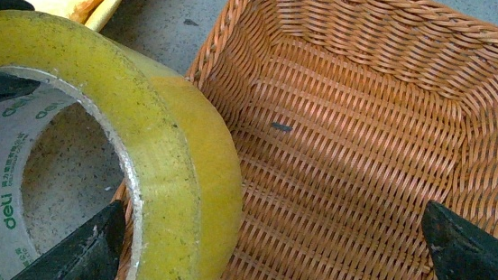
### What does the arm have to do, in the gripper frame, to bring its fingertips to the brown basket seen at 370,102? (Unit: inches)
3.8 right, 2.2 down, 7.2 forward

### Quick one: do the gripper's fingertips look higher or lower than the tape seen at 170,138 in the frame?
Lower

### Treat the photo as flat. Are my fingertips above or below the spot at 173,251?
Above

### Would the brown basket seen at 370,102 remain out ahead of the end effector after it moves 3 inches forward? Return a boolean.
True

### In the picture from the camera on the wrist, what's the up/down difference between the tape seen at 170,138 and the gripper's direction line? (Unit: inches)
0.9 up

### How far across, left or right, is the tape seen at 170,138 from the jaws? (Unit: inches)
1.0 left

